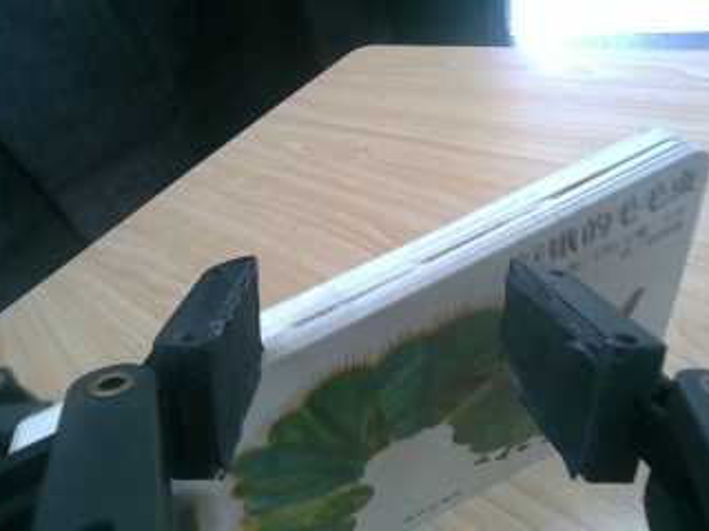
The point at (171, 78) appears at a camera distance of one hundred nine centimetres.
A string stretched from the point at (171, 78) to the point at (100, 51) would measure sixteen centimetres.
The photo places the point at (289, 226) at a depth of thirty-six centimetres.
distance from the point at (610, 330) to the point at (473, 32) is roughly one hundred seventy-eight centimetres
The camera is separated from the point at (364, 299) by ten centimetres.
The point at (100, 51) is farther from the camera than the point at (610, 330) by ninety centimetres.
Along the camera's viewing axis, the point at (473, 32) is one hundred sixty-three centimetres out.
